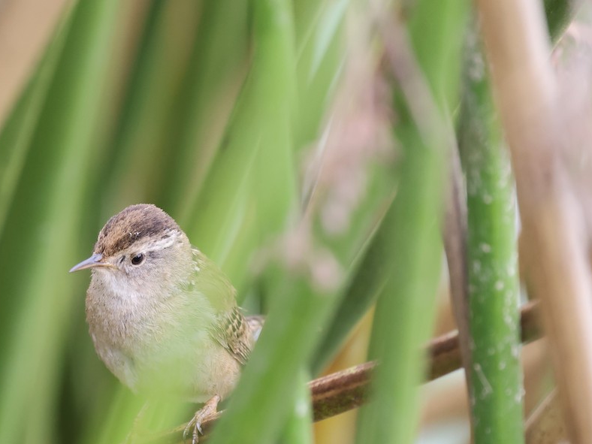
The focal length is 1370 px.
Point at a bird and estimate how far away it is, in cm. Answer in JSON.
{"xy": [165, 314], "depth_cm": 32.8}
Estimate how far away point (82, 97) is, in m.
0.285
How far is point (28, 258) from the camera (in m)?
0.290
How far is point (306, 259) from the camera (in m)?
0.192
